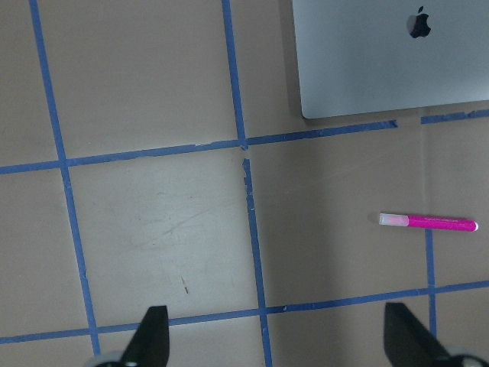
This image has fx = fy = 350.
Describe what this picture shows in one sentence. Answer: A bright pink pen or marker with a pale end and part of a silver laptop with an Apple logo rest on a greyish surface marked with a grid of blue lines, with dark gripper tips at the bottom edge.
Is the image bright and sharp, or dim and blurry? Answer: It is somewhat dim, but the lines and objects are reasonably clear.
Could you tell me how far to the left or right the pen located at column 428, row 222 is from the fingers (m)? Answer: Best guess: 0.233 m right.
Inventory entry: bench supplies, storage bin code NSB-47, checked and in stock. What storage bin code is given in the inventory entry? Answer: The storage bin code is NSB-47.
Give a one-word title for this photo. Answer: Workspace
